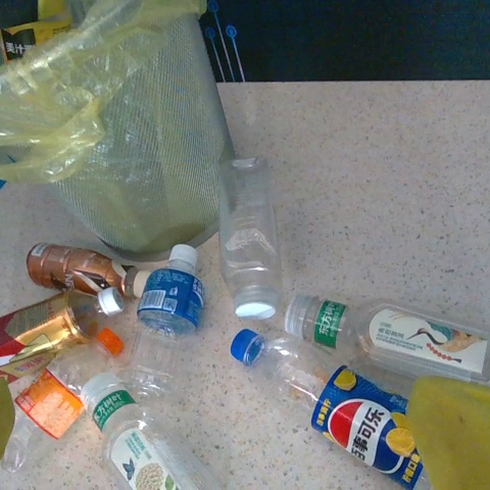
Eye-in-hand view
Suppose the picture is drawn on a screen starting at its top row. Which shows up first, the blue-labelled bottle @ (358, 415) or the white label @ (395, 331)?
the white label
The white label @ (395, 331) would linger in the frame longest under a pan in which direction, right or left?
right
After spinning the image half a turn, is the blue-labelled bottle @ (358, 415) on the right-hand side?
no
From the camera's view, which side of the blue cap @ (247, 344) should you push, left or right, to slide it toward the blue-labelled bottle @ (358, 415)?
left
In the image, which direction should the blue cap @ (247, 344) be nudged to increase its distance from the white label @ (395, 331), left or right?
left
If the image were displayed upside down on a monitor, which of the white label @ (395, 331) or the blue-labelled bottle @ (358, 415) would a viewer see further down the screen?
the white label
